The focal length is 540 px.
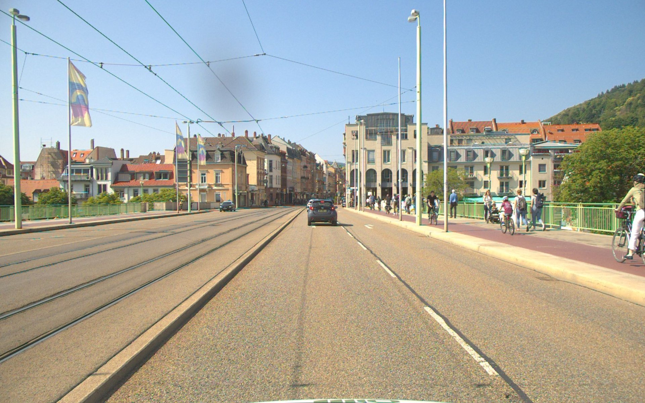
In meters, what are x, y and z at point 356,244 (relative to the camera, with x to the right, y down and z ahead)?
(0.97, 1.49, 18.26)

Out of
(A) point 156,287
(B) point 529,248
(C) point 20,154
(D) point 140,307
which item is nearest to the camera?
(D) point 140,307

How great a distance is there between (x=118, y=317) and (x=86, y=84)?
31586mm

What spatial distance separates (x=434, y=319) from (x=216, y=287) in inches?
144

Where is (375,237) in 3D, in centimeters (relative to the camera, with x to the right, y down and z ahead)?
(190, 151, 2181)

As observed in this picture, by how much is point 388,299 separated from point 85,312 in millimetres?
4274

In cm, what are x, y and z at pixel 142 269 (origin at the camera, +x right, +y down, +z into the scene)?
(-385, 141, 1128)

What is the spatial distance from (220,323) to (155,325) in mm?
853

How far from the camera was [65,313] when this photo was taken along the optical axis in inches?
274

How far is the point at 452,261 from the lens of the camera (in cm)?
1362

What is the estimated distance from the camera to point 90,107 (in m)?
34.6

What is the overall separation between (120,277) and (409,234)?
15683 millimetres

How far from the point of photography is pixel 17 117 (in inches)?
1104

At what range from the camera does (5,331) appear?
5975 millimetres

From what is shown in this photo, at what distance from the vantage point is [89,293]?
328 inches

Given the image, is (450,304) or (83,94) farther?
(83,94)

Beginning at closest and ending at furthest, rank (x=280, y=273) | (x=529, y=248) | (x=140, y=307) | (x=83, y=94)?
(x=140, y=307)
(x=280, y=273)
(x=529, y=248)
(x=83, y=94)

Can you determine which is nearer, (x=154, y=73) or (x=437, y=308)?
(x=437, y=308)

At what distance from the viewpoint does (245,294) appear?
8715mm

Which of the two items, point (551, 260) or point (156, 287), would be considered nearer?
point (156, 287)

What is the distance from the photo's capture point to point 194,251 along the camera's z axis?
15.0 m

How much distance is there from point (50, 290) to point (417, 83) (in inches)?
908

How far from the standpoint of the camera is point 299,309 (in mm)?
7552
